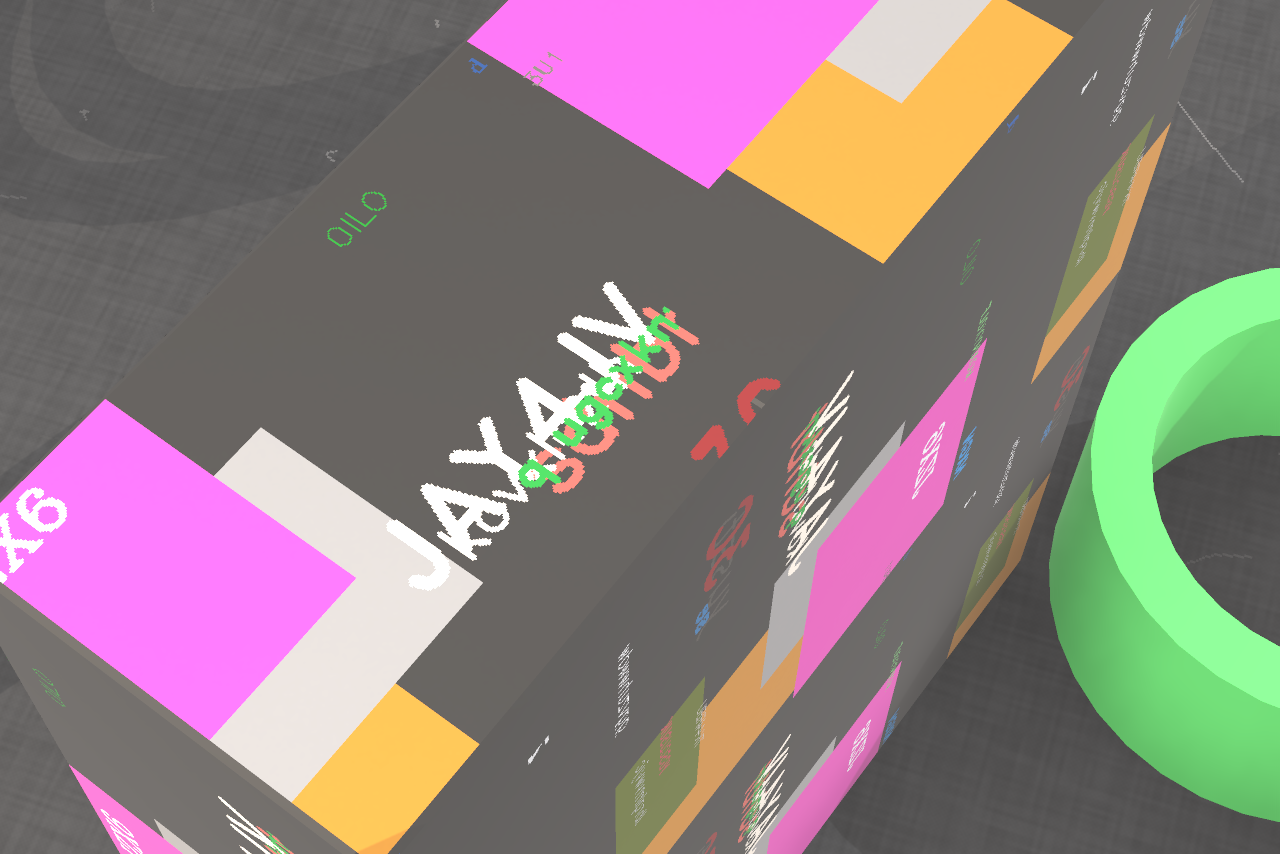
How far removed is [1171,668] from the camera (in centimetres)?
41.4

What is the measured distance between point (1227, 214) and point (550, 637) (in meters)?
0.327

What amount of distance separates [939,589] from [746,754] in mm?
79

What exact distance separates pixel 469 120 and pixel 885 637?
154mm

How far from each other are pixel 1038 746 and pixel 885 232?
0.729 ft

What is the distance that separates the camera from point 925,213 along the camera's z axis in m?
0.250

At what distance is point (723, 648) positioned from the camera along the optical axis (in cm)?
28.1

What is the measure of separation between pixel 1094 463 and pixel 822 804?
8.2 centimetres

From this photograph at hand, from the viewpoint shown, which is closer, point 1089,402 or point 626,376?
point 626,376

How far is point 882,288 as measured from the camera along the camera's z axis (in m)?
0.249

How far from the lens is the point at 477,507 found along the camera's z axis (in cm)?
23.2

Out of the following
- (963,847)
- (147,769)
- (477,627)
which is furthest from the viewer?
(963,847)

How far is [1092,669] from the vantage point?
44.5cm

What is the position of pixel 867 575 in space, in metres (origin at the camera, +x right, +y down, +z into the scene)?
(0.034, 0.022, 0.335)

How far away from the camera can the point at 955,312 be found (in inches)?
11.29

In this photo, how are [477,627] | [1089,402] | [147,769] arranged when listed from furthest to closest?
[1089,402] > [147,769] > [477,627]

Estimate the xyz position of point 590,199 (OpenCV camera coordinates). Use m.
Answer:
(-0.005, -0.025, 0.251)

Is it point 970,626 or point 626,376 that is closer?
point 626,376

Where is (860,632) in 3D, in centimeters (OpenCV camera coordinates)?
(3.5, 3.2, 35.6)

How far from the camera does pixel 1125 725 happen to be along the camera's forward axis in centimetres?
44.3

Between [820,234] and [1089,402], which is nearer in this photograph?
[820,234]

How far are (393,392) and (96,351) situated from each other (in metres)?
0.270

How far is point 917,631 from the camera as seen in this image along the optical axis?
0.404 meters
